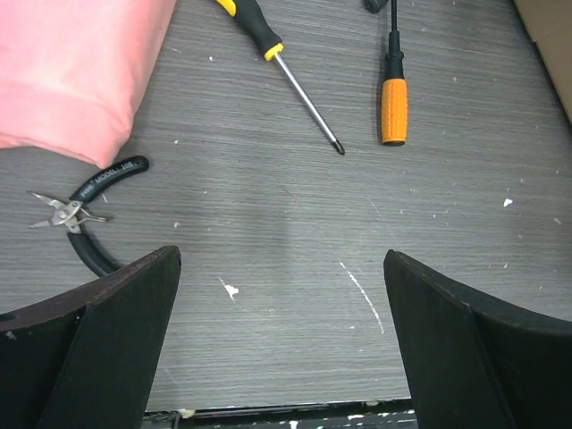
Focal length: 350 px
Query: With pixel x growing to the right, is the dark tool handle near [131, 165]'s x-coordinate smaller or larger than the gripper's in the camera image?
Result: Smaller.
Query: If this photo were placed immediately to the left of another photo, would the dark tool handle be closer to the join than to this photo's outer edge?
Result: No.
